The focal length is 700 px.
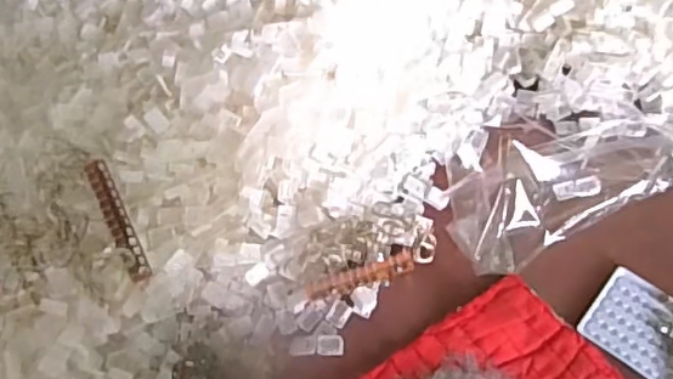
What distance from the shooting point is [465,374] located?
0.71 m

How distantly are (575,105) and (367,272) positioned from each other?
350mm

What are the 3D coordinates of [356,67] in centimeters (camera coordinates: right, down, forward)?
(2.2, -13.5, 76.6)

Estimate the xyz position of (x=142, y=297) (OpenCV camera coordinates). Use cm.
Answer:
(-19.6, 10.9, 71.1)

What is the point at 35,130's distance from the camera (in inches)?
29.23

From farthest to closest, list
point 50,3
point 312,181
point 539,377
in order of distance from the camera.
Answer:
point 50,3 > point 312,181 > point 539,377

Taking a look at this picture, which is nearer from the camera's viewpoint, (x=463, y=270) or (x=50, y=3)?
(x=463, y=270)

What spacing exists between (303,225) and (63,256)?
0.791 ft

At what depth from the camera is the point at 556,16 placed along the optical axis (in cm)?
88.3

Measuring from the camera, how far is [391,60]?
794 millimetres

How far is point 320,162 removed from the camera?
2.533 feet

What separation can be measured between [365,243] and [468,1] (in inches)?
13.80

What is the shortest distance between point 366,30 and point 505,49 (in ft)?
0.74

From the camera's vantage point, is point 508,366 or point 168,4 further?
point 168,4

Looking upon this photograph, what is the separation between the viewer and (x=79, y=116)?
74.8 centimetres

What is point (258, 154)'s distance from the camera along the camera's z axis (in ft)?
2.40

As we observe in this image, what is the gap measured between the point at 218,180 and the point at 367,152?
0.17 m

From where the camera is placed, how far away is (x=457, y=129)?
0.83 metres

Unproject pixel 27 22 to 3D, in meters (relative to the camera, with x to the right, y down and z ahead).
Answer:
(-0.386, -0.209, 0.873)

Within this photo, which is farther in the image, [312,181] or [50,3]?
[50,3]

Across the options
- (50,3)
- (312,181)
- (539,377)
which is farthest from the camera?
(50,3)

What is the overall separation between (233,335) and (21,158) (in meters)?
0.28

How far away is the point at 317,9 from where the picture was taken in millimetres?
746
